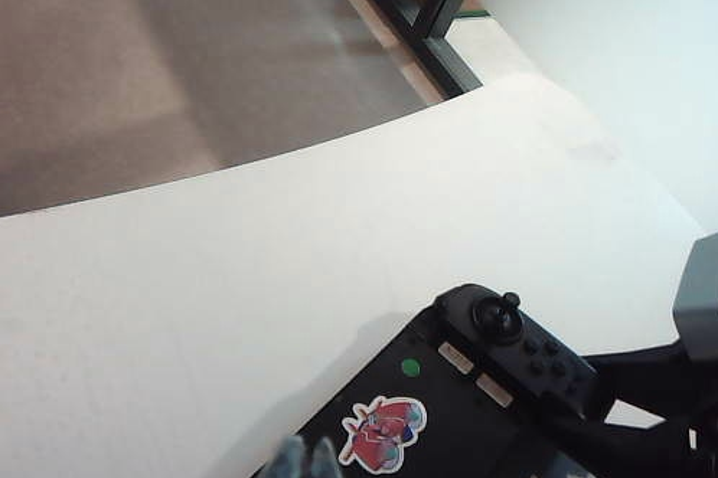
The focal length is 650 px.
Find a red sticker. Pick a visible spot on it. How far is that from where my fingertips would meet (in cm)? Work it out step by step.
Where the fingertips would meet: pixel (305, 469), depth ≈ 9.5 cm
Red sticker: pixel (385, 426), depth ≈ 31.7 cm
Forward = object depth - fingertip depth = 31.7 - 9.5 = 22.2 cm
Right of the fingertips ≈ 1.7 cm
Down from the fingertips ≈ 6.8 cm
Distance = sqrt(forward^2 + right^2 + down^2) = sqrt(22.2^2 + 1.7^2 + 6.8^2) = 23.3 cm
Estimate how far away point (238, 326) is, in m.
0.354
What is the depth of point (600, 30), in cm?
122.6
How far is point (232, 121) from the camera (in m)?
1.392
